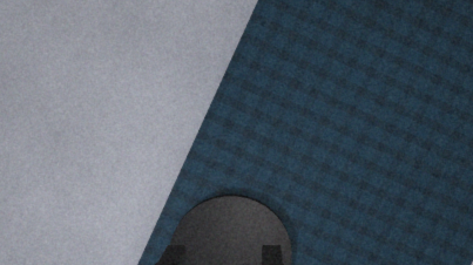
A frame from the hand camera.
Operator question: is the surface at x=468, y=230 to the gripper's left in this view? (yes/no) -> No
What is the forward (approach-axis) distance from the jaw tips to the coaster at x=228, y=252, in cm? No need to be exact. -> About 8 cm
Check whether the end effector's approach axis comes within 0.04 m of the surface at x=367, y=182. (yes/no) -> No
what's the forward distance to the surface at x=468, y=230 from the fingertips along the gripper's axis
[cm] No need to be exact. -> About 9 cm
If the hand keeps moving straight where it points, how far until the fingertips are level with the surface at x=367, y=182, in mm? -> About 91 mm
